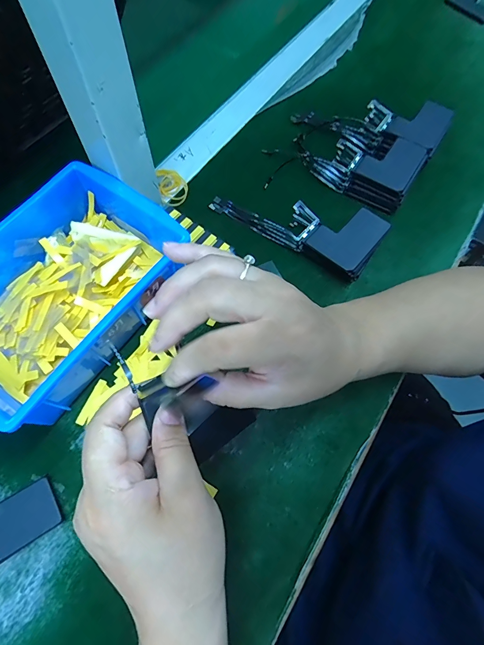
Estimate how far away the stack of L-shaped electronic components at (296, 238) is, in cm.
35.6
